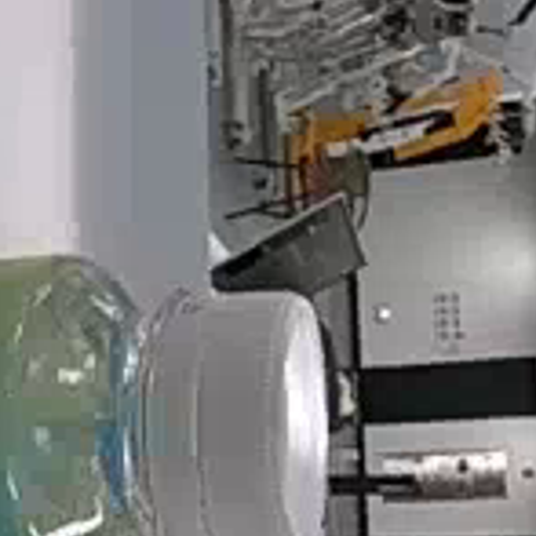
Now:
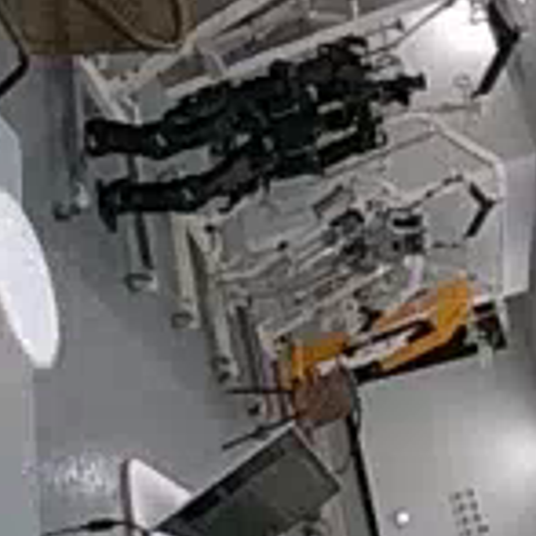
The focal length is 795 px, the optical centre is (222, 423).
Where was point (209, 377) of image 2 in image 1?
[220, 141]
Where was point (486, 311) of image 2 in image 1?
[513, 111]
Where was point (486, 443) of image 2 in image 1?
[482, 250]
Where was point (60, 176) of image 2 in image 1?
out of view
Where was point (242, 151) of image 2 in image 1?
out of view
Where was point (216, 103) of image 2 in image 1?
out of view
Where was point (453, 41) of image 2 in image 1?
out of view
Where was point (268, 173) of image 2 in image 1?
out of view
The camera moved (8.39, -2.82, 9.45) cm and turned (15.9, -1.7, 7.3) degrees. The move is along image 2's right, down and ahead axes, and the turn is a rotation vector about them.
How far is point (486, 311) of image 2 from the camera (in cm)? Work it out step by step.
In image 1: (513, 111)
Lens distortion: small
Corrected for the turn = (513, 111) rotated by (-15.9, 1.7, -7.3) degrees = (492, 311)
Disparity in x = 492 − 486 = 6 px, too small to triangulate
Estimated depth ≈ 662.7 cm
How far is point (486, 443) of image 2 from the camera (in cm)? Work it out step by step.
In image 1: (482, 250)
Lens distortion: small
Corrected for the turn = (482, 250) rotated by (-15.9, 1.7, -7.3) degrees = (491, 440)
Disparity in x = 491 − 486 = 5 px, too small to triangulate
Estimated depth ≈ 664.2 cm
